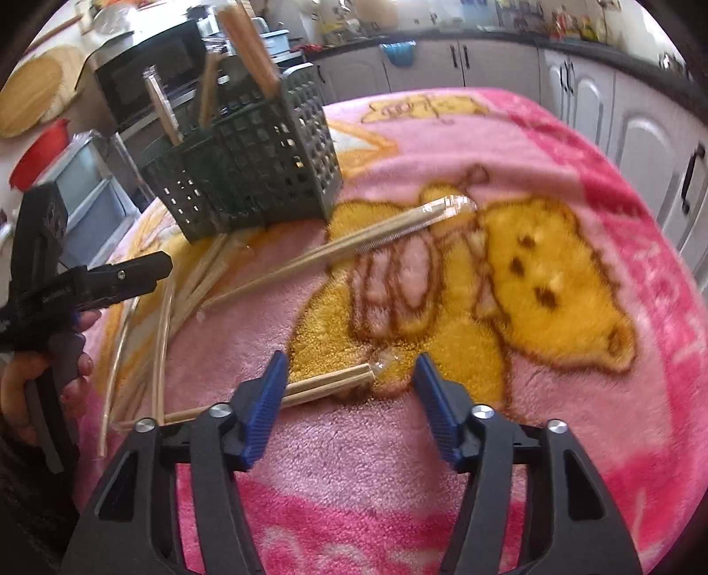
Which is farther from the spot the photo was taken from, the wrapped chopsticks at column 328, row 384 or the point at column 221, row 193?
The point at column 221, row 193, by depth.
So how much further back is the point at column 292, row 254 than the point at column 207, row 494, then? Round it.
The point at column 292, row 254 is farther by 15 centimeters.
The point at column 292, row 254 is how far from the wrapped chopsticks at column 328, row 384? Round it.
11 centimeters or so.
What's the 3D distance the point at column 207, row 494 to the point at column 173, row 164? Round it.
Roughly 24 centimeters in a straight line.
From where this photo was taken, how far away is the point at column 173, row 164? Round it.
18 centimeters, roughly.
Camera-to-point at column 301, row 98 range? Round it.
Depth: 16 centimeters.
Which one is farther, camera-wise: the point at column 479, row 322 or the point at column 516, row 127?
The point at column 516, row 127 is the farther one.
